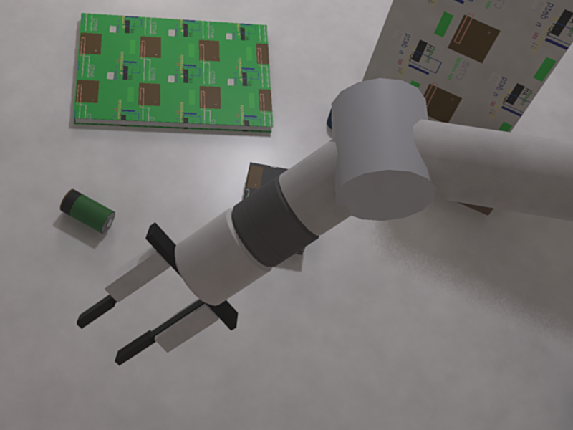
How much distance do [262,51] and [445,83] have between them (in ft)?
0.730

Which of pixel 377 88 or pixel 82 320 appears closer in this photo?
pixel 377 88

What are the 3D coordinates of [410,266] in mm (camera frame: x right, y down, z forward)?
(134, 55, 902)

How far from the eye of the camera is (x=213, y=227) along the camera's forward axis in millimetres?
601

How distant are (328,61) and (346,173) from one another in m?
0.500

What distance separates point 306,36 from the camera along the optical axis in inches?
40.81

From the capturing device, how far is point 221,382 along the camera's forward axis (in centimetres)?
80.6

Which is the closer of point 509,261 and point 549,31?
point 549,31

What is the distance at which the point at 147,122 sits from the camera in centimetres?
92.9

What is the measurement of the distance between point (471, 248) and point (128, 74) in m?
0.433

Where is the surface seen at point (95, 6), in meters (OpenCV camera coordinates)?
(-0.230, -0.252, 1.006)

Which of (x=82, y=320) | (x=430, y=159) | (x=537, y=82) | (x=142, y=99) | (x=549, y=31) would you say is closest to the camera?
(x=430, y=159)

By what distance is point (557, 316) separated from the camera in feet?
2.958

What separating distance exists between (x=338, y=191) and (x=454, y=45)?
387 millimetres

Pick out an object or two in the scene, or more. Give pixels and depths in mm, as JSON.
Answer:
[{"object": "battery", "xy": [87, 211], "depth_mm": 844}]

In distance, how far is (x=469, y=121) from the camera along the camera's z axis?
0.959 metres

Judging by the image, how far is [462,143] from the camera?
546mm

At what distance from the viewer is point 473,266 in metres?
0.915
